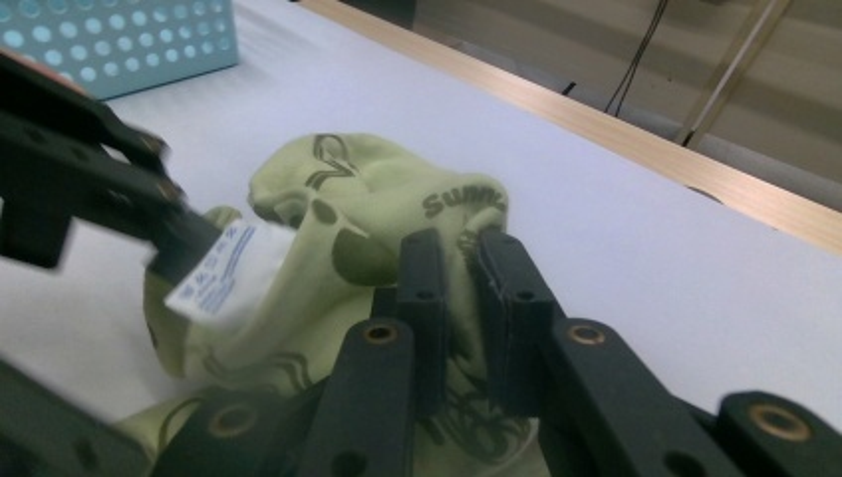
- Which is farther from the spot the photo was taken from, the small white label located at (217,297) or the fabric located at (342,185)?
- The fabric, by depth.
